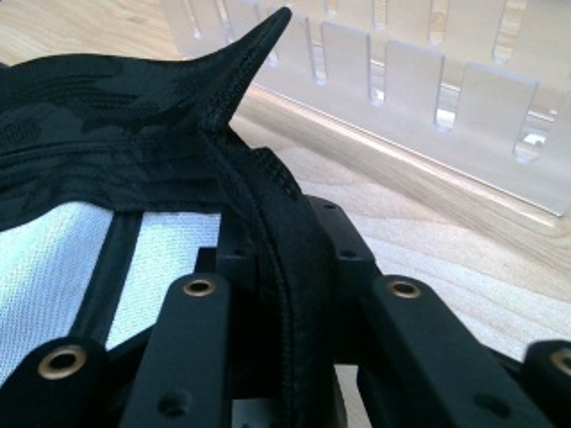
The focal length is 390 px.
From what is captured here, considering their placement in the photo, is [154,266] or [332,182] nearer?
[154,266]

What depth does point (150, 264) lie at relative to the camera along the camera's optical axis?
153 millimetres

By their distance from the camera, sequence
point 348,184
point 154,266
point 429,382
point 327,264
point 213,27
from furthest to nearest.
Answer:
point 213,27 → point 348,184 → point 154,266 → point 327,264 → point 429,382

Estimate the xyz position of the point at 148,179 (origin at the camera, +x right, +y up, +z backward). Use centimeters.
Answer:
(-6.0, 1.5, -16.4)

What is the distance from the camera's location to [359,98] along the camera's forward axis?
0.752 ft

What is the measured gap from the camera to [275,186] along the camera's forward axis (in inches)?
3.80

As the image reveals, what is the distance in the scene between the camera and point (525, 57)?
0.220 meters

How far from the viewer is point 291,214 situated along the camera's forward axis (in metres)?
0.089

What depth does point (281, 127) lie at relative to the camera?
0.261m

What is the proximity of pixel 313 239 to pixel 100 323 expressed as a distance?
10.1 centimetres

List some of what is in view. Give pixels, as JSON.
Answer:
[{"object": "black edge band", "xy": [289, 257]}, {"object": "clear slotted rack", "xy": [441, 98]}]

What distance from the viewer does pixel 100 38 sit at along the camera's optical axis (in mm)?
361

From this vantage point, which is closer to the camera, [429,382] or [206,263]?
[429,382]

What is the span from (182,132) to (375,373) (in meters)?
0.123

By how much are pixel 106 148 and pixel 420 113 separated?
0.157m

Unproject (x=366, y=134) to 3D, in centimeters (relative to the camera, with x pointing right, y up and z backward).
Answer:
(5.0, 5.0, -24.8)

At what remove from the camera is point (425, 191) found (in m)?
0.221

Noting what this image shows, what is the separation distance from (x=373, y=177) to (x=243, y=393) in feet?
0.569
